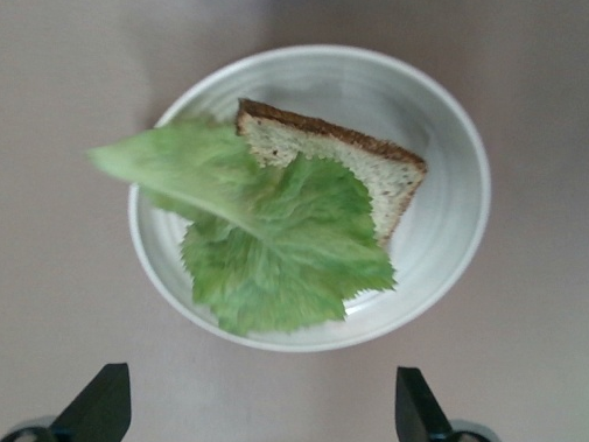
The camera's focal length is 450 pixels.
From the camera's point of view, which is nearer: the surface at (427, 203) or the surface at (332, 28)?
the surface at (332, 28)
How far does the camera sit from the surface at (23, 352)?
around 13.3in
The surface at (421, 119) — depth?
around 9.3in
